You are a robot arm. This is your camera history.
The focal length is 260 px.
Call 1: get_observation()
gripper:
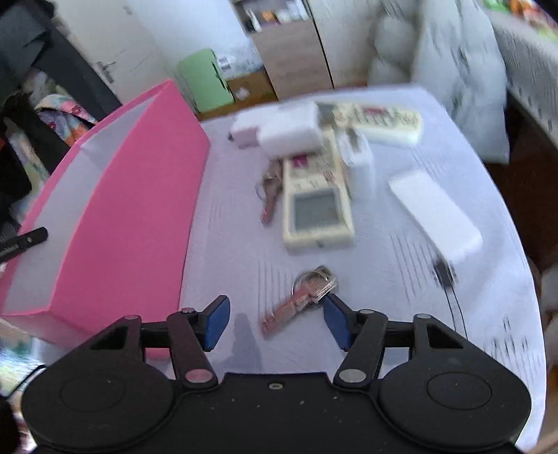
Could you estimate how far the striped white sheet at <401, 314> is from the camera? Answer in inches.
5.5 inches
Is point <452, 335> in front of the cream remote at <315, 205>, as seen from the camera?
Yes
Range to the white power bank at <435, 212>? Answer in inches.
6.5 inches
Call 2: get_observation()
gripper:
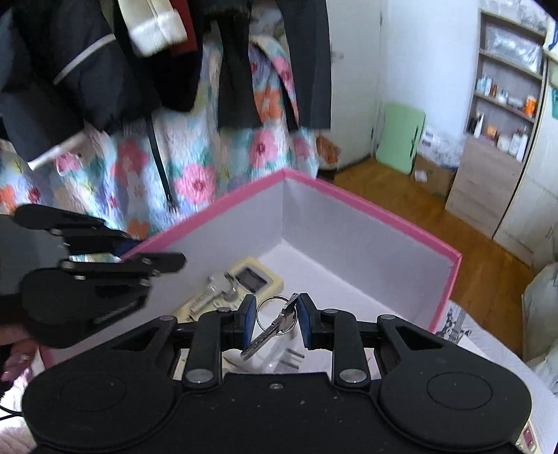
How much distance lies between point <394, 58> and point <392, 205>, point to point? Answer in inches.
51.7 inches
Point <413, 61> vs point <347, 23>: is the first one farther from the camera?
Yes
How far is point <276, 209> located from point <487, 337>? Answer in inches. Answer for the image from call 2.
12.2 inches
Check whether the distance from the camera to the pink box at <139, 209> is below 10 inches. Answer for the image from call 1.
Yes
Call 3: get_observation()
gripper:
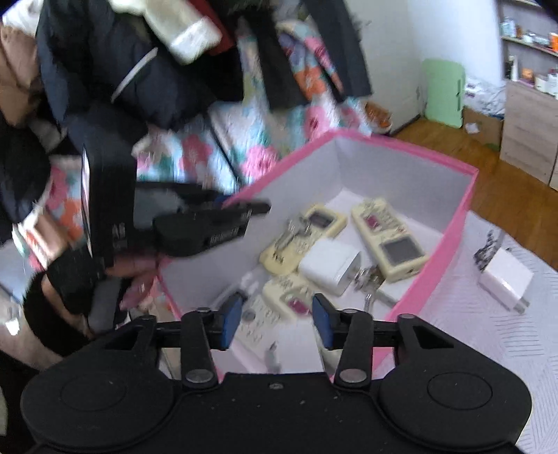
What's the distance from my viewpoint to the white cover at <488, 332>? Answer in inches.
7.4 inches
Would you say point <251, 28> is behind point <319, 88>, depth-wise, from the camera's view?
No
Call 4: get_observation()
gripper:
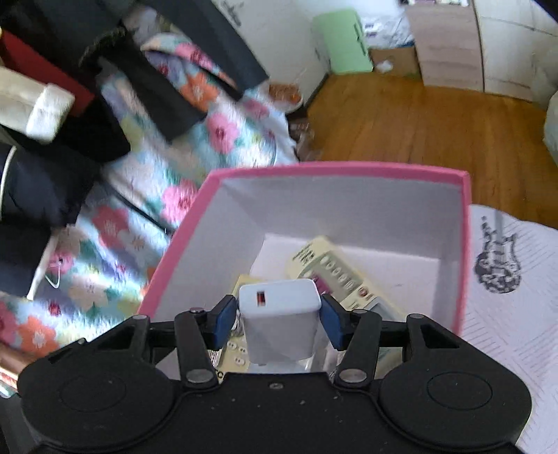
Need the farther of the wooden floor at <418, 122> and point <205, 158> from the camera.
The wooden floor at <418, 122>
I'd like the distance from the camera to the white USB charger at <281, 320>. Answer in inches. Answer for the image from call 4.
4.8 inches
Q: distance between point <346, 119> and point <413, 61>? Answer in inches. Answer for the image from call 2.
32.7 inches
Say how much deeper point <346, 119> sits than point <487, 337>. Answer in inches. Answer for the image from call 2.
62.3 inches
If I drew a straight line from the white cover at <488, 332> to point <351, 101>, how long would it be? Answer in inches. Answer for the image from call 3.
44.5 inches
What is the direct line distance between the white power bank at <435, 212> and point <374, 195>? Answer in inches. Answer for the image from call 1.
2.0 inches
